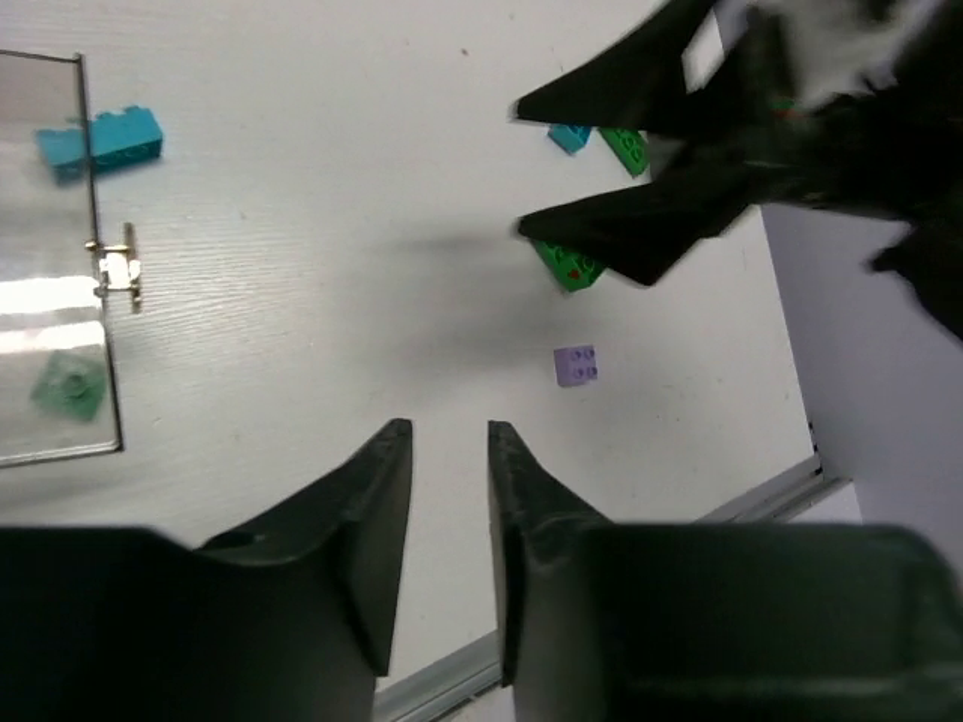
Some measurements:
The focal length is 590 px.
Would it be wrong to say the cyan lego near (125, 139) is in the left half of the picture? no
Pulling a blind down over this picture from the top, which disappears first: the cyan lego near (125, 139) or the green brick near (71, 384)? the cyan lego
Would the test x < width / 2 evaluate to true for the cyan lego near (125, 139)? yes
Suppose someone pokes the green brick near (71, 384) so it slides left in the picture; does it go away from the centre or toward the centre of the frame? away from the centre
